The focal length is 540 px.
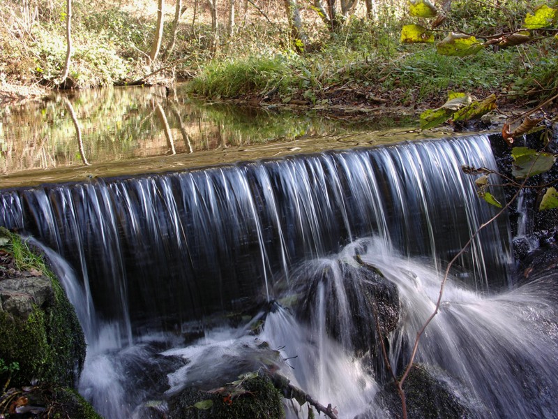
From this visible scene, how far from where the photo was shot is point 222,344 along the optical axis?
397cm

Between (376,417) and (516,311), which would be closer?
(376,417)

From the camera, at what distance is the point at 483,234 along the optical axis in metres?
5.23

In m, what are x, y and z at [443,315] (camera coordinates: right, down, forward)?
(1.28, 0.83, 4.22)

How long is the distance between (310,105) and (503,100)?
3264 mm

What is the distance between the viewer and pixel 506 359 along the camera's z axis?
3.89 m

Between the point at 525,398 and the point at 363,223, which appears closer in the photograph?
the point at 525,398

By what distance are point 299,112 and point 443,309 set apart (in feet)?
17.4

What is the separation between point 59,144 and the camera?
20.8 ft

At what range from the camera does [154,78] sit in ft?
58.0

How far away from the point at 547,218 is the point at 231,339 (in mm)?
3669

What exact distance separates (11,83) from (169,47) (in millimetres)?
6513

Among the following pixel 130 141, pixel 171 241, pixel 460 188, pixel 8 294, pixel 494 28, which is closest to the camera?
pixel 8 294

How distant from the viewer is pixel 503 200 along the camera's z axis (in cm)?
555

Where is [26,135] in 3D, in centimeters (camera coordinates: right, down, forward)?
(-341, -100, 731)

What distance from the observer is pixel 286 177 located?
457cm

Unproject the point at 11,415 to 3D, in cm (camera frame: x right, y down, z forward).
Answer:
(-118, 91, 239)

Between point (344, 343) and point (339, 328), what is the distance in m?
0.10

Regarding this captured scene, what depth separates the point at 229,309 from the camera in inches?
165

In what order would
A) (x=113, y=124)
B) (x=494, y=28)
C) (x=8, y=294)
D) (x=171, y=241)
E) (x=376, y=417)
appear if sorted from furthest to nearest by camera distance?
(x=494, y=28) → (x=113, y=124) → (x=171, y=241) → (x=376, y=417) → (x=8, y=294)

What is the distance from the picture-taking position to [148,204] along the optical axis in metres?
4.04

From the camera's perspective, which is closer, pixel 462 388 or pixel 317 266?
pixel 462 388

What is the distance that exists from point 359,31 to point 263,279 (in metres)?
10.2
